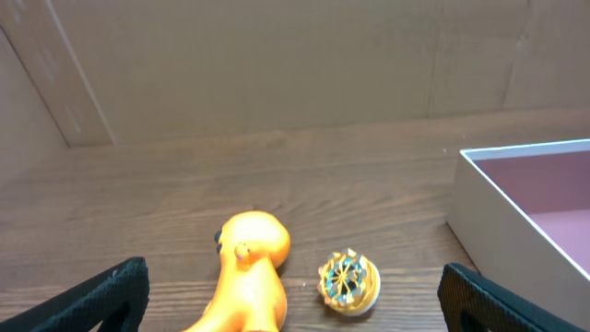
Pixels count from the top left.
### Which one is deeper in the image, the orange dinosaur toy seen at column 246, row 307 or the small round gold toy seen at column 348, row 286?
The small round gold toy

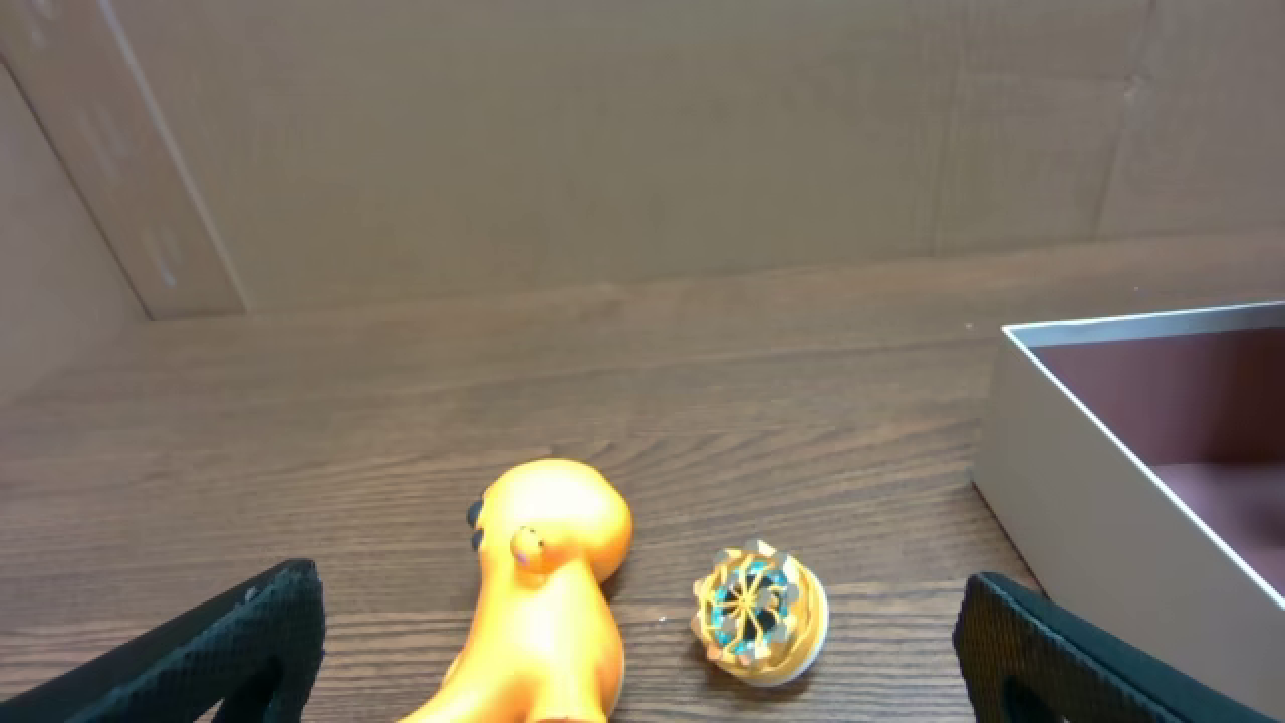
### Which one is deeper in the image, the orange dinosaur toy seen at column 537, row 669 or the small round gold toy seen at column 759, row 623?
The small round gold toy

